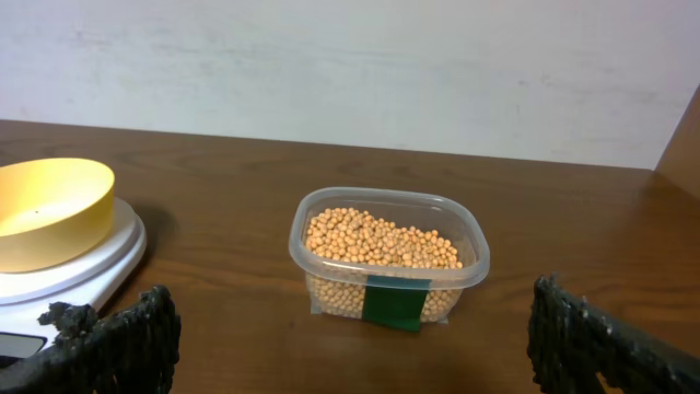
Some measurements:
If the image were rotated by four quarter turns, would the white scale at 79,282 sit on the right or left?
Left

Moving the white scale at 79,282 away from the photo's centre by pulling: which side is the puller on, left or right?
Left

